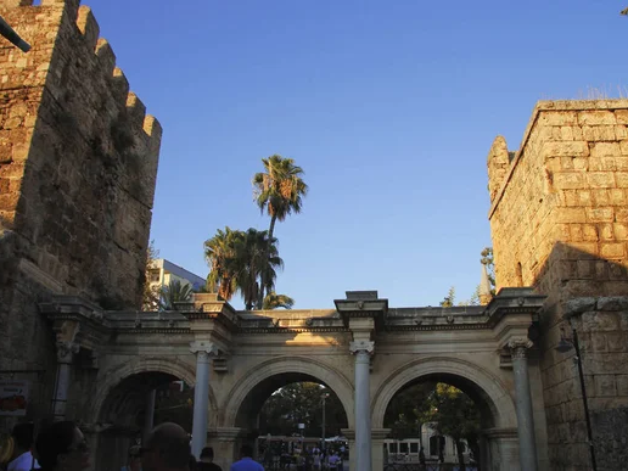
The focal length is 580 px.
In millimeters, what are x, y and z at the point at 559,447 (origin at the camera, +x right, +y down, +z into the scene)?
(5077, 4384, 11818)

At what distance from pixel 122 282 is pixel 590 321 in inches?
537

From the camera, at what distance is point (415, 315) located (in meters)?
13.7

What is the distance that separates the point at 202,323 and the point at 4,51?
8656mm

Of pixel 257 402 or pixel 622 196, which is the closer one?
pixel 622 196

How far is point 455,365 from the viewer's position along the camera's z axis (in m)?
13.5

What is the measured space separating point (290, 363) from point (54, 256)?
648 centimetres

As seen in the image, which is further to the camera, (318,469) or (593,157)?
(318,469)

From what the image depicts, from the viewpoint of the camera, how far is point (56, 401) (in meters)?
13.2

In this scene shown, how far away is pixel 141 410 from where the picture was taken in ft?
57.7

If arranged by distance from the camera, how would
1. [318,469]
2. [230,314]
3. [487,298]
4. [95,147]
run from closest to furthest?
[230,314], [95,147], [487,298], [318,469]

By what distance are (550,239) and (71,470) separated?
36.5ft

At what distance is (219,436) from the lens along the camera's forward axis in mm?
13715

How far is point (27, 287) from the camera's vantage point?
13.3 m

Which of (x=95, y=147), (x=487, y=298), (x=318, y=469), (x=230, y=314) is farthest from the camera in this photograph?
(x=318, y=469)

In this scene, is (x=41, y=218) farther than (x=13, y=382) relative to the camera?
Yes

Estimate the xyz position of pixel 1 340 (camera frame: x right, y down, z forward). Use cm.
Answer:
(-658, 221, 1236)

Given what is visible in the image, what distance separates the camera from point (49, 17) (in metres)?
14.9

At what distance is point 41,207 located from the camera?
46.2ft

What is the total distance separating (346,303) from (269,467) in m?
20.3

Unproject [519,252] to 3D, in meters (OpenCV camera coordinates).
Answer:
(5.55, 0.46, 15.47)

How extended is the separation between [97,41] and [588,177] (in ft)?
47.8

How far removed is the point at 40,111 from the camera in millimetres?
14077
